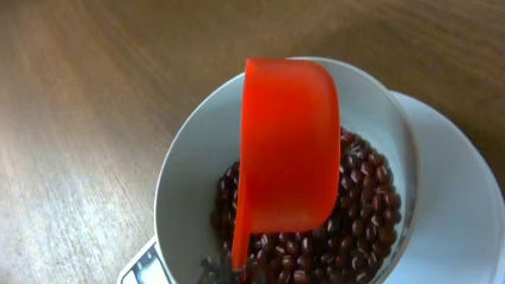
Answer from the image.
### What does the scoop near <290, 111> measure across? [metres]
0.027 m.

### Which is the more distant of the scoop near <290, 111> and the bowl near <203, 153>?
The bowl.

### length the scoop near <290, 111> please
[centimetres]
5.0 cm.

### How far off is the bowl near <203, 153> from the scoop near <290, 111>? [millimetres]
110 mm.

